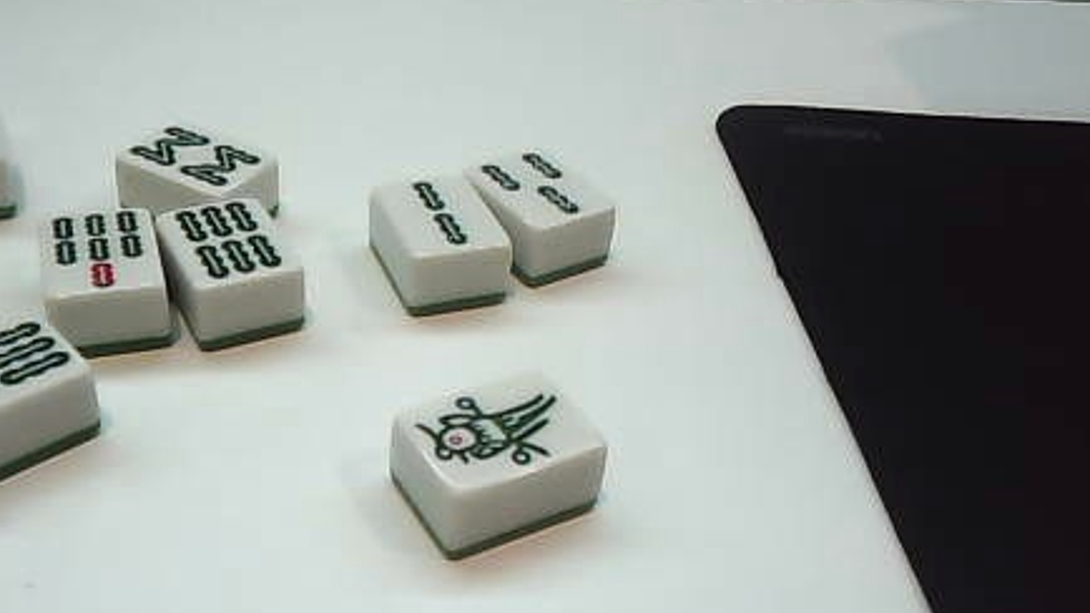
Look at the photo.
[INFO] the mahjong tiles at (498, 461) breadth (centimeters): 4.8
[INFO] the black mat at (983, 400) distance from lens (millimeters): 319
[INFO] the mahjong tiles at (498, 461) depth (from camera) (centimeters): 26.3
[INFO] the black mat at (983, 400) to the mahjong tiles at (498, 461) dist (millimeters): 151
